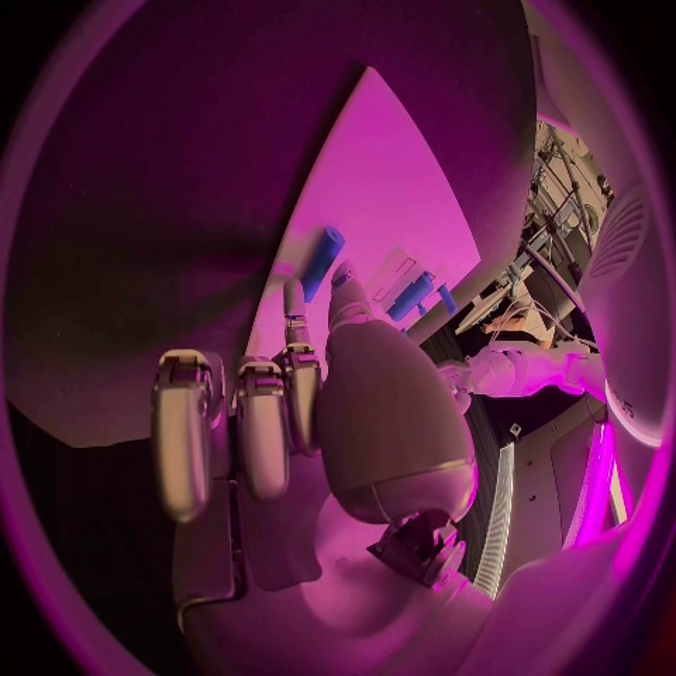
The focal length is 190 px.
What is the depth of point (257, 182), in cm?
8.2
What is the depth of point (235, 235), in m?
0.100
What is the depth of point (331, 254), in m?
0.119
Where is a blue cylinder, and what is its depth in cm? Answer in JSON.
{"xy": [421, 288], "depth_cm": 19.5}
